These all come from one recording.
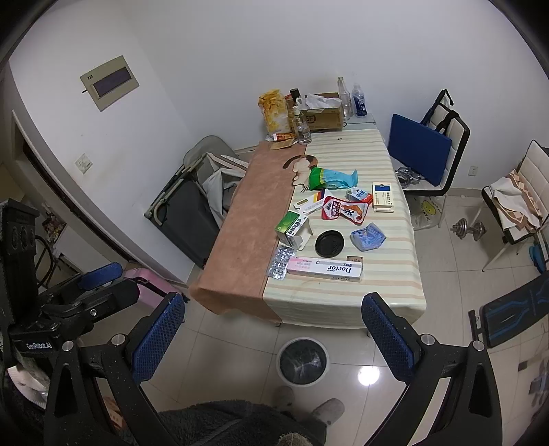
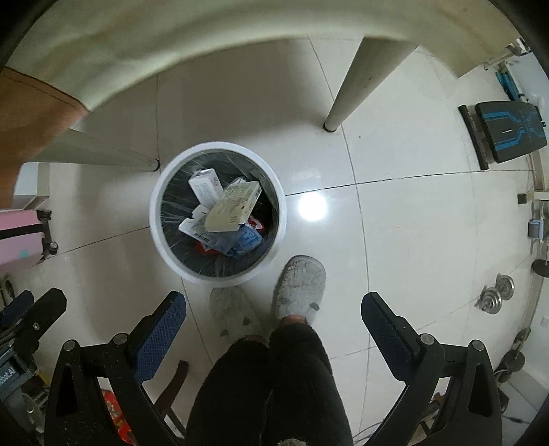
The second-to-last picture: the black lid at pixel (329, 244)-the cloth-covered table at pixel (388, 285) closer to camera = The cloth-covered table.
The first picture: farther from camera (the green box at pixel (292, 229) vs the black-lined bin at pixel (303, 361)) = The black-lined bin.
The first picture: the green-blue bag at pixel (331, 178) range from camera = 0.738 m.
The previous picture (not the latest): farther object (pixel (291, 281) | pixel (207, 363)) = Pixel (207, 363).
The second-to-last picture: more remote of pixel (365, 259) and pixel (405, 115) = Pixel (405, 115).
